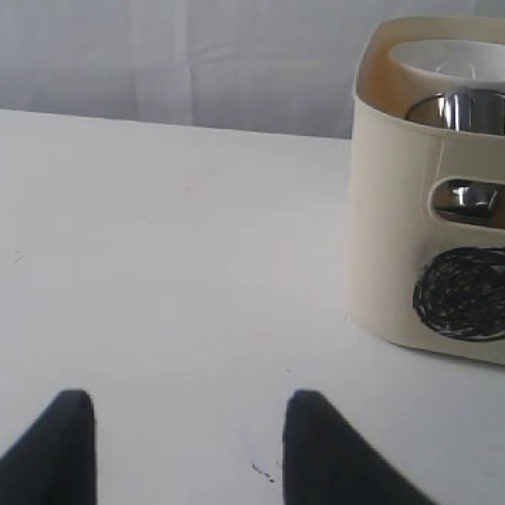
Are my fingertips within 59 centimeters of the circle bin at (495,200)?
Answer: Yes.
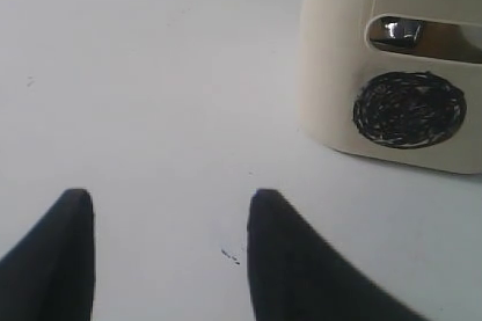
Are my fingertips within 13 centimeters of the circle bin at (340,93)?
Answer: No.
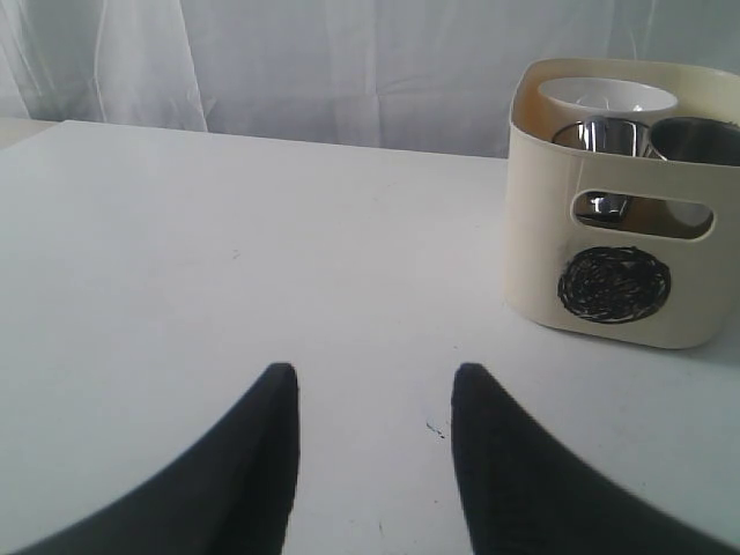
Are my fingertips within 60 centimeters of the circle bin at (544,231)?
Answer: Yes.
